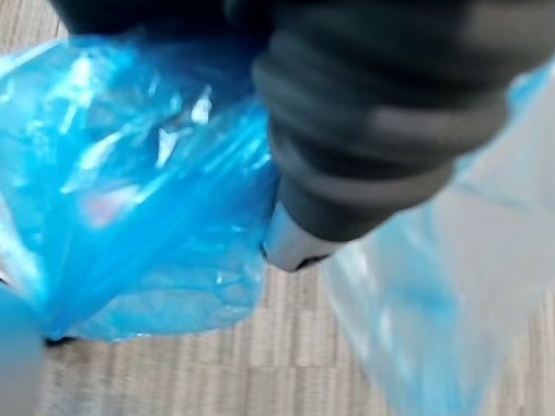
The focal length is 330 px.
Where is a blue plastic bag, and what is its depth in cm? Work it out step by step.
Location: (90, 218)
Opposite edges: (103, 37), (149, 333)
Span in the image = sqrt((149 - 103)^2 + (333 - 37)^2) = 300 px
Actual span ≈ 10.6 cm
Depth = focal length * actual span / span in the image = 330 * 10.6 / 300 = 11.7 cm
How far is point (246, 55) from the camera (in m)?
0.098
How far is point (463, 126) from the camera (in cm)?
6.4
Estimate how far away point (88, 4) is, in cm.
9.0
